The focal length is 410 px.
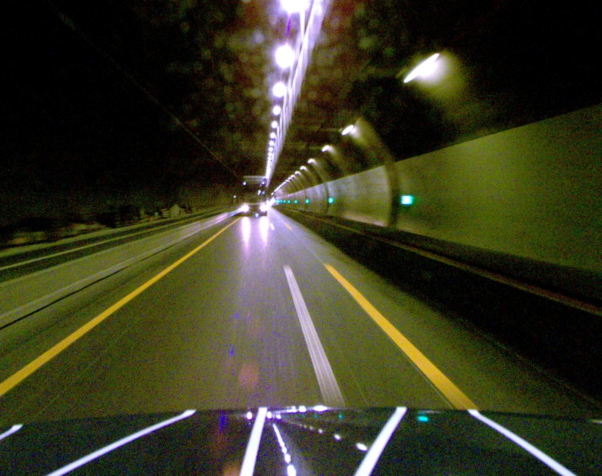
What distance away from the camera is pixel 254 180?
40.8 meters

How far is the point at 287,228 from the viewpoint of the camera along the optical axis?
23.3 m

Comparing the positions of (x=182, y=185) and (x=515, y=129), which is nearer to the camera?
(x=515, y=129)

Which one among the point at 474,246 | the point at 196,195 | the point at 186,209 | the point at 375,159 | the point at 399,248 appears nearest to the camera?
the point at 474,246

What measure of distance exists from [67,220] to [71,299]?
16770mm

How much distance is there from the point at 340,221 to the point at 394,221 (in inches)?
331

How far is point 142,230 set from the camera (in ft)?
80.8

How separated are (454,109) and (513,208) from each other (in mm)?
3052

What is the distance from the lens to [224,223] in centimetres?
2940

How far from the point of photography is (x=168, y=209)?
39443 millimetres

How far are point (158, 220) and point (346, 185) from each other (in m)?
16.7

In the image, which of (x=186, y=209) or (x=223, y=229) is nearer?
(x=223, y=229)

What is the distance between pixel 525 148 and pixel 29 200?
19.2 meters

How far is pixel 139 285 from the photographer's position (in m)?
8.25

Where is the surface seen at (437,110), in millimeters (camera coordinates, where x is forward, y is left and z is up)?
(12237, -3962, 3786)

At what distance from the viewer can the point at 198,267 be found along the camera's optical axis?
10325 millimetres

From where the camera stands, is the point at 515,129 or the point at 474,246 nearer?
the point at 515,129

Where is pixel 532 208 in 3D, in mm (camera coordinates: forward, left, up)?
(9775, -5176, 708)

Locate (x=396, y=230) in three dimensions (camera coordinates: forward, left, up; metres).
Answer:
(18.95, -4.15, 0.41)

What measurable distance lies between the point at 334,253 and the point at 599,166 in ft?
21.6

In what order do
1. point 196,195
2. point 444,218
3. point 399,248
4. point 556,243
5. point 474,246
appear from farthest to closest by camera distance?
1. point 196,195
2. point 444,218
3. point 399,248
4. point 474,246
5. point 556,243

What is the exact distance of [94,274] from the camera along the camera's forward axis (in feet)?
25.8

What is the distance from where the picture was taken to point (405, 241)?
48.8 ft
